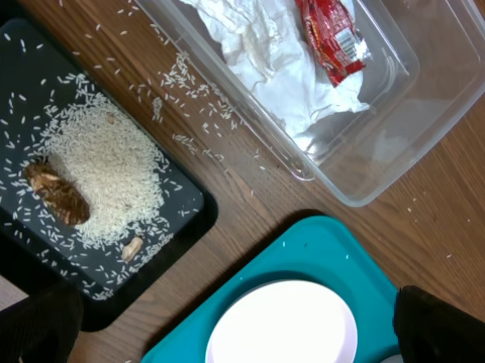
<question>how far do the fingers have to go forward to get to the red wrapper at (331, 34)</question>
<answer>281 mm.</answer>
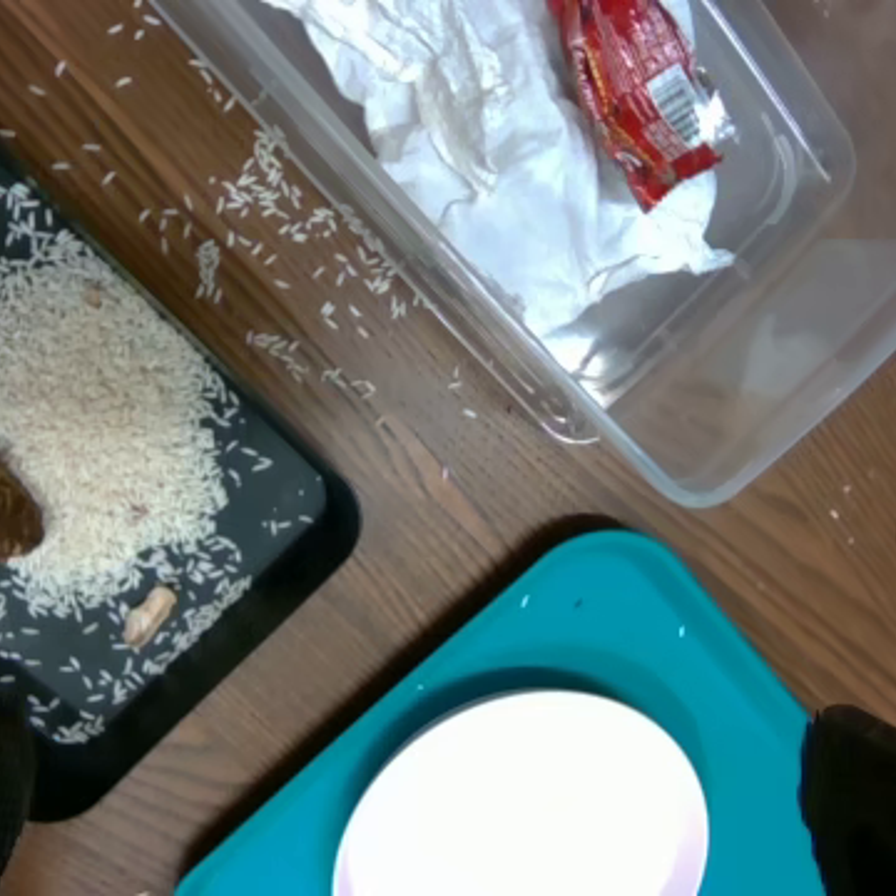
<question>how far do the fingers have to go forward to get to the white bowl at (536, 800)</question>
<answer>208 mm.</answer>
